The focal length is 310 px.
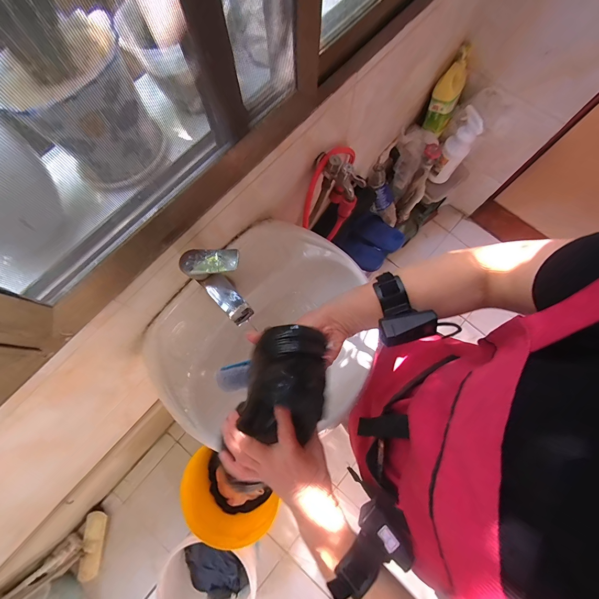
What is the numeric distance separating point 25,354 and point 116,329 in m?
0.145

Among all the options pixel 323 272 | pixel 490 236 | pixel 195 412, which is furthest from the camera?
pixel 490 236

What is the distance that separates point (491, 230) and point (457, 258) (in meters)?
1.313

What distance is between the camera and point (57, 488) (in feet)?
2.515

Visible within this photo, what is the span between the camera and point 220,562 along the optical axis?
979 millimetres

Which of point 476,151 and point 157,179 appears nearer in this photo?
point 157,179

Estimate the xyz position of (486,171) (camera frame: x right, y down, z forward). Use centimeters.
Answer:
(73.9, -50.5, 121.2)

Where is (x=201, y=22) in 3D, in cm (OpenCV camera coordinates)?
(-10.0, -28.2, 31.3)

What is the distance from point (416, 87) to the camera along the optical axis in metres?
0.934

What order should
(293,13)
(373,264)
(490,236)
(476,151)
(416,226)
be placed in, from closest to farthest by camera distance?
1. (293,13)
2. (373,264)
3. (476,151)
4. (416,226)
5. (490,236)

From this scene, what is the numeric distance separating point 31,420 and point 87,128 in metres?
0.476

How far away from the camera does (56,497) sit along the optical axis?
0.772m

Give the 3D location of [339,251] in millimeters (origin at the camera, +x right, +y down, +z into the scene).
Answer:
(85, -104, 660)

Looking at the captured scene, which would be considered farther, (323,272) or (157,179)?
(323,272)

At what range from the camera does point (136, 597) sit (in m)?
1.140

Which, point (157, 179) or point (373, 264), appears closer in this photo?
point (157, 179)

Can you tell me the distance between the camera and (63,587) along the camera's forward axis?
1069 millimetres

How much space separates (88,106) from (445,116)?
1.067 meters

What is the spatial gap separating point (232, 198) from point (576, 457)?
52.6cm

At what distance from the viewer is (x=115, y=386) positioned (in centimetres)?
69.5

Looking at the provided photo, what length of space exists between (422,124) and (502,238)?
0.733 m

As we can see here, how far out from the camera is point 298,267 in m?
0.654

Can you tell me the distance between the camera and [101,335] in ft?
1.717
